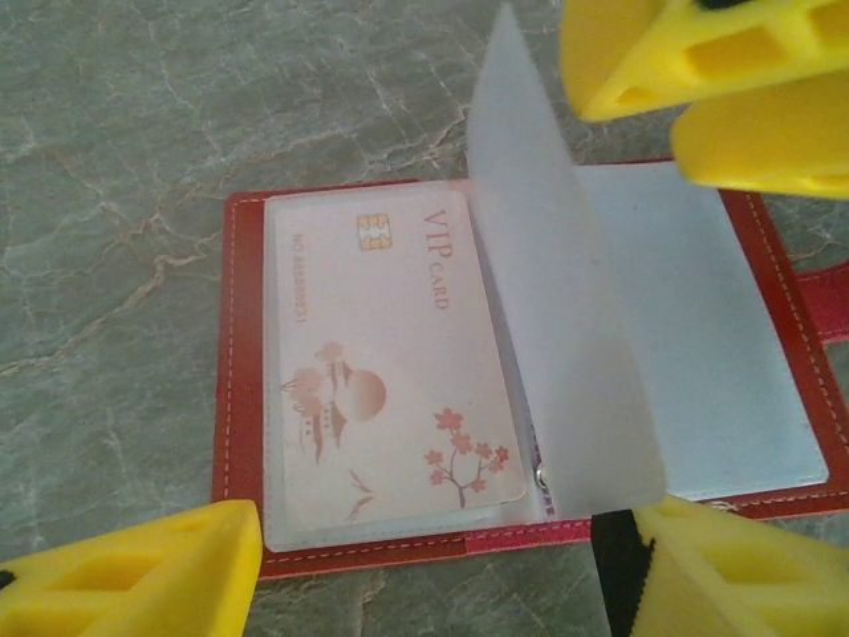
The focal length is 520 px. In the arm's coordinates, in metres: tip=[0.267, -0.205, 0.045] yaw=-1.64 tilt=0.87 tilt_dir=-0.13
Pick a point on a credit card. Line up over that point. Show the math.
Credit card: at (385, 398)
Going straight down, the gripper lands at: (419, 519)
Error right in the image: about -0.008 m
Error up in the image: about 0.028 m
Image right, in the arm's axes = (cos(yaw), sin(yaw)) = (cos(-1.64), sin(-1.64)) = (-0.069, -0.998)
Image up, in the arm's axes = (-sin(yaw), cos(yaw)) = (0.998, -0.069)
Move = error right * image right + error up * image up = -0.008 * (-0.069, -0.998) + 0.028 * (0.998, -0.069) = (0.028, 0.006) m
Goal = tip + move = (0.267, -0.205) + (0.028, 0.006) = (0.295, -0.199) m
Length of the move = sqrt(0.028^2 + 0.006^2) = 0.029 m
Lined up already (within 0.02 m)? 0.029 >= 0.02, so no
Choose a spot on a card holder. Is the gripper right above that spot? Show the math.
Card holder: at (239, 398)
Going straight down, the gripper lands at: (419, 519)
Error right in the image: about -0.044 m
Error up in the image: about 0.029 m
Image right, in the arm's axes = (cos(yaw), sin(yaw)) = (cos(-1.64), sin(-1.64)) = (-0.069, -0.998)
Image up, in the arm's axes = (-sin(yaw), cos(yaw)) = (0.998, -0.069)
Move = error right * image right + error up * image up = -0.044 * (-0.069, -0.998) + 0.029 * (0.998, -0.069) = (0.032, 0.042) m
Goal = tip + move = (0.267, -0.205) + (0.032, 0.042) = (0.299, -0.163) m
Length of the move = sqrt(0.032^2 + 0.042^2) = 0.053 m
Lined up (within 0.02 m)? 0.053 >= 0.02, so no
